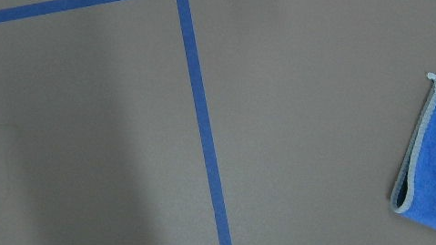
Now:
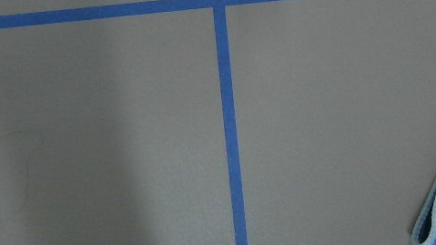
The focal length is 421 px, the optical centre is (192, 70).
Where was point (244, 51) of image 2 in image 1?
[209, 31]
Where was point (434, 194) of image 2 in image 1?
[409, 158]
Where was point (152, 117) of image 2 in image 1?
[124, 102]
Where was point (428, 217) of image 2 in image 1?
[404, 181]
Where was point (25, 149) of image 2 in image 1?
[3, 143]
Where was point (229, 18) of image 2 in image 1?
[192, 0]
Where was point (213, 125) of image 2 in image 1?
[184, 105]
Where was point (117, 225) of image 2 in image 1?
[99, 210]
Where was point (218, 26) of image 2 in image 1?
[181, 9]
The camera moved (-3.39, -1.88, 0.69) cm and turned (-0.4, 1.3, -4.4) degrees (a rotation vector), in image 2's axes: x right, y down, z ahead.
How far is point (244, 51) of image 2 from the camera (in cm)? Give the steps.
Match in image 1: (209, 31)
Lens distortion: small
Without the rotation = (209, 31) rotated by (0.4, -1.3, 4.4) degrees = (203, 29)
Disparity in x = 203 - 244 = -41 px
Pixels from centre = 203 - 192 = 11 px
Depth = (focal length · move right - pixels from centre · move ahead) / disparity = (421 · (-3.39) - 11 · 0.69) / (-41) = (-1427.19 - 7.59) / (-41) = -1434.78 / (-41) = 35.0 cm
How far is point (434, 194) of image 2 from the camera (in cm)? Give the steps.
Match in image 1: (409, 158)
Lens distortion: small
Without the rotation = (409, 158) rotated by (0.4, -1.3, 4.4) degrees = (390, 170)
Disparity in x = 390 - 434 = -44 px
Pixels from centre = 390 - 192 = 198 px
Depth = (focal length · move right - pixels from centre · move ahead) / disparity = (421 · (-3.39) - 198 · 0.69) / (-44) = (-1427.19 - 136.62) / (-44) = -1563.81 / (-44) = 35.5 cm
